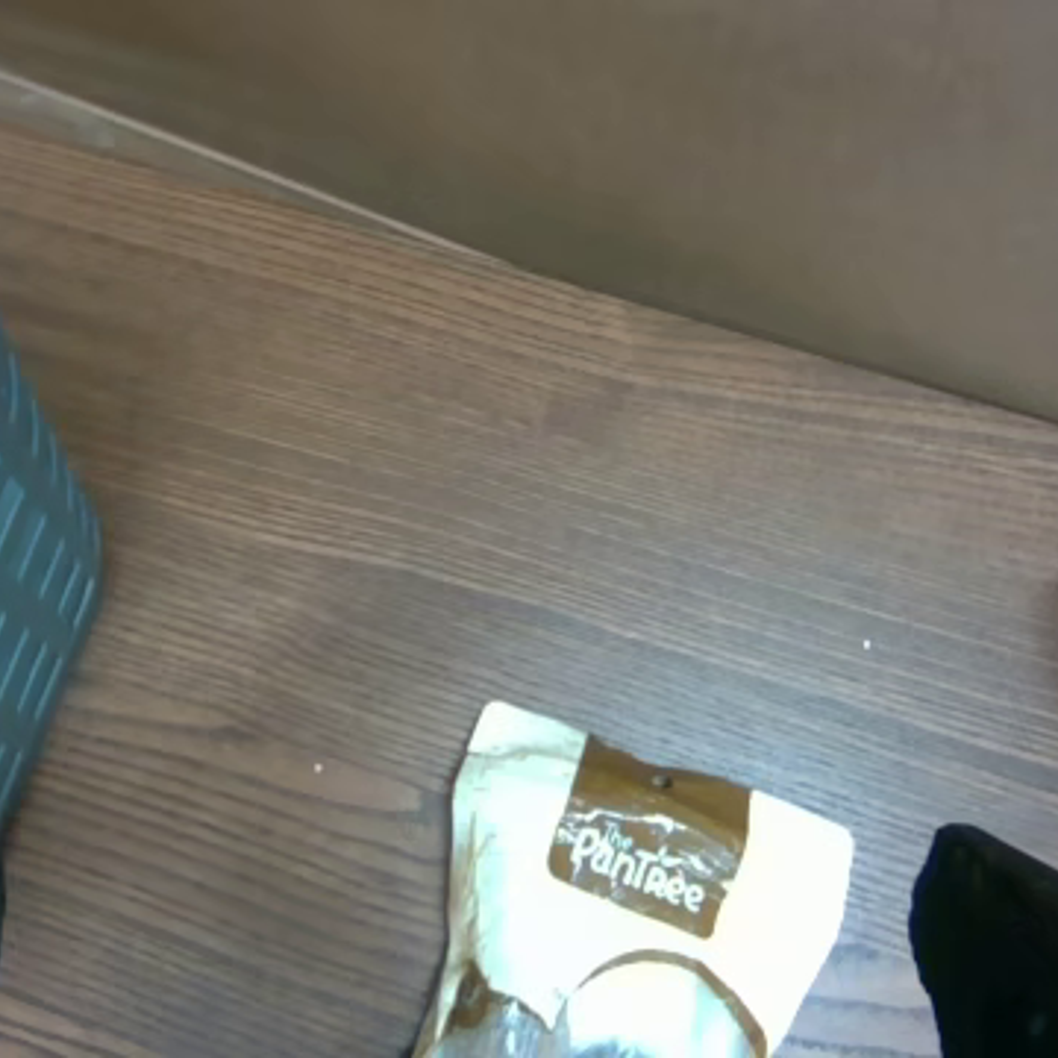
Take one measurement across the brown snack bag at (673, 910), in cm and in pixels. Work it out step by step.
Actual size ≈ 14.8 cm
Endpoints: (451, 878), (835, 934)
Size in the image = √((835 - 451)² + (934 - 878)²) = 388 px
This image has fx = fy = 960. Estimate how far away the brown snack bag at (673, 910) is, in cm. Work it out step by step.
Depth = focal length · actual size / size in the image = 960 · 14.8 / 388 = 36.6 cm
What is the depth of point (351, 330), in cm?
46.8
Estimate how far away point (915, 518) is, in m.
0.436
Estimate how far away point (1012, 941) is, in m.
0.080
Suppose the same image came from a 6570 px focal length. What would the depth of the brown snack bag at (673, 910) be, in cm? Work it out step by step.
Depth = focal length · actual size / size in the image = 6570 · 14.8 / 388 = 250.6 cm
